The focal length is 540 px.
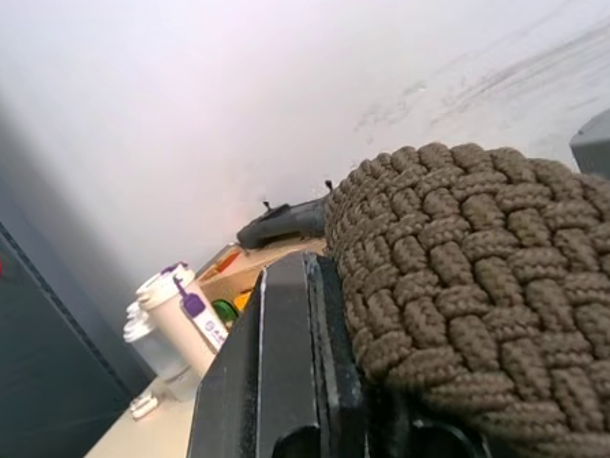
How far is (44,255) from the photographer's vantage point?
1056 millimetres

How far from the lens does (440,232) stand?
65 millimetres

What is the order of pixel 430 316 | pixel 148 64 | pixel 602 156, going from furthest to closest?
pixel 148 64
pixel 602 156
pixel 430 316

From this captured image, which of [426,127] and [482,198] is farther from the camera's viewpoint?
[426,127]

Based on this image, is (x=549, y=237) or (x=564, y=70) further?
(x=564, y=70)

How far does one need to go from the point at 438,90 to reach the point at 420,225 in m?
0.651

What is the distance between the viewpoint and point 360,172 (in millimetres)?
85

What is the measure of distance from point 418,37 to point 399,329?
664 mm

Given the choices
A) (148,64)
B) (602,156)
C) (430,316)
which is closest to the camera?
(430,316)

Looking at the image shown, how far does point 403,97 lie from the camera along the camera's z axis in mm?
700

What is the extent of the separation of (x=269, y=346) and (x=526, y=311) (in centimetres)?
3.0

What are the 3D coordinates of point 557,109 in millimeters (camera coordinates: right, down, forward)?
(294, -139, 625)

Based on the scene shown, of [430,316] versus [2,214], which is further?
[2,214]

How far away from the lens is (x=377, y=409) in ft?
0.207

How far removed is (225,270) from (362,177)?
0.733 meters

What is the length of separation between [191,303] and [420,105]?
1.309 ft

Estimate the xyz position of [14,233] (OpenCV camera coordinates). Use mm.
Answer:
(-564, 10, 1034)

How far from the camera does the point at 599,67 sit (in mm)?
589

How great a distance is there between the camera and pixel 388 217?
71 mm

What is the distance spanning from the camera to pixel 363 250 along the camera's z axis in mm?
72

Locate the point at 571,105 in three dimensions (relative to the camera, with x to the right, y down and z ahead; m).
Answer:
(0.306, -0.142, 0.616)

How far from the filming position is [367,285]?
0.067m

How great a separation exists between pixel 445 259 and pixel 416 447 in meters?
0.022
